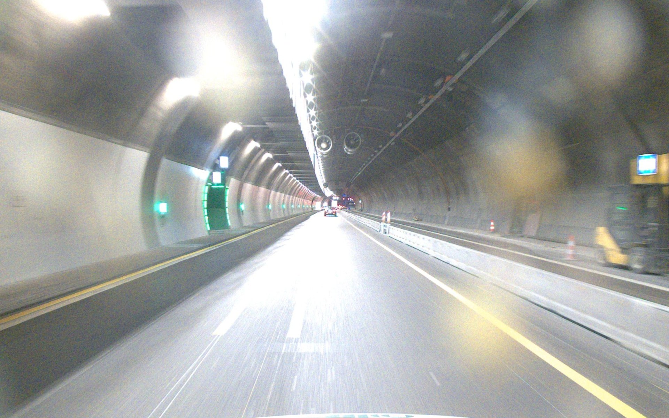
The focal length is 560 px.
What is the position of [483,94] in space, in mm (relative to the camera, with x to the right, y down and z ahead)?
(6877, -5103, 27037)

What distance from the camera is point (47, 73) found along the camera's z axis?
10.7 metres

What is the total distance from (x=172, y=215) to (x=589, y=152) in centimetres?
1660

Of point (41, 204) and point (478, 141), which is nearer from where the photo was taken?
point (41, 204)

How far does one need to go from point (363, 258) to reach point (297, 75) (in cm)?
934

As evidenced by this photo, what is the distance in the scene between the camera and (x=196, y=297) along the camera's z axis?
9171 millimetres

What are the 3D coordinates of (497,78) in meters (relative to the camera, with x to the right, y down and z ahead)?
(6.79, -5.23, 24.23)

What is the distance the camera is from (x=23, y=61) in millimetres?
9845

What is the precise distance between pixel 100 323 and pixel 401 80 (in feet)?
83.5

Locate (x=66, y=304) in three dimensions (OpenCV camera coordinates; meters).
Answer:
(-4.08, 1.41, 8.40)

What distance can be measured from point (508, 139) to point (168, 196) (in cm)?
1771

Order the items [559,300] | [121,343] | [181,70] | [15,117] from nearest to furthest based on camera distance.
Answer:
1. [121,343]
2. [559,300]
3. [15,117]
4. [181,70]

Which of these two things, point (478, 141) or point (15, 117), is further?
point (478, 141)

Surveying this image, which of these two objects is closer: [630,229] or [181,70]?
[630,229]

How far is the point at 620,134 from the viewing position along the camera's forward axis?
19.7m

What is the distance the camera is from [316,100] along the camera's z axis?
3421 centimetres

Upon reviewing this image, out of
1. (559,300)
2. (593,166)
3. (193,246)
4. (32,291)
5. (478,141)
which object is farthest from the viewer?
(478,141)

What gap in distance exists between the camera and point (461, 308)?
27.6 feet

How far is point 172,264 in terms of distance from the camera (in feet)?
46.3

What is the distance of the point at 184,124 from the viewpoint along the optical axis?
787 inches

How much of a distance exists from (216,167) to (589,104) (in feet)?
57.6

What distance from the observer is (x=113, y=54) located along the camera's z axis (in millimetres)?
12474

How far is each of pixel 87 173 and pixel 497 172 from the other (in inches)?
1022
